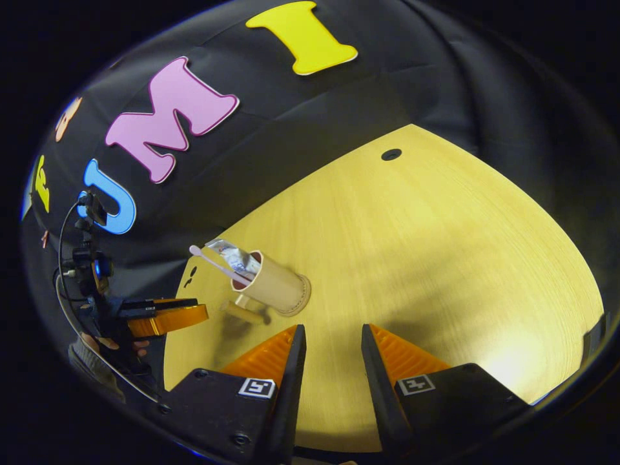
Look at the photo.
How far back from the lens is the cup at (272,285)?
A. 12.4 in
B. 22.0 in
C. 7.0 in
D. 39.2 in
A
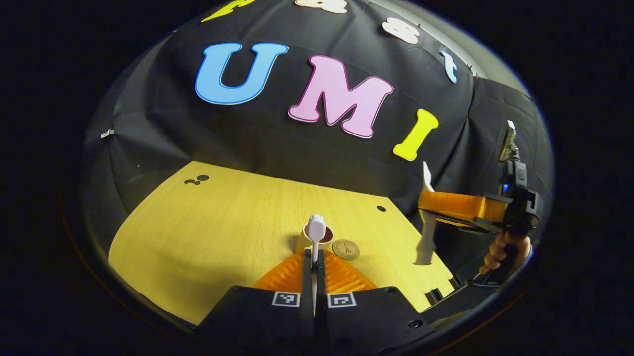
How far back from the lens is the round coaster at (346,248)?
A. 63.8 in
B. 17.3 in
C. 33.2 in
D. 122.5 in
B
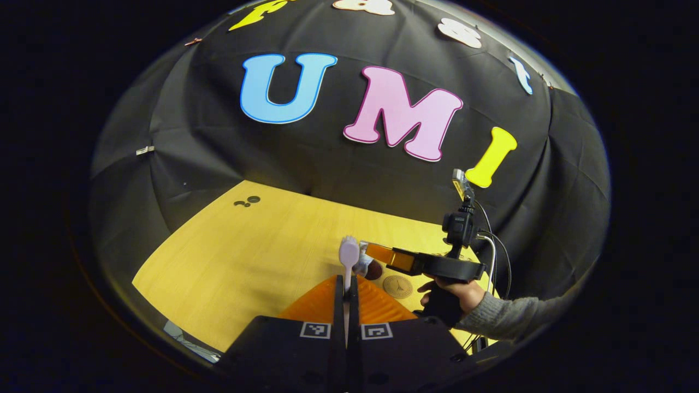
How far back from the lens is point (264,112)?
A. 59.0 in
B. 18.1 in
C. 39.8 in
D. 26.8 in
B
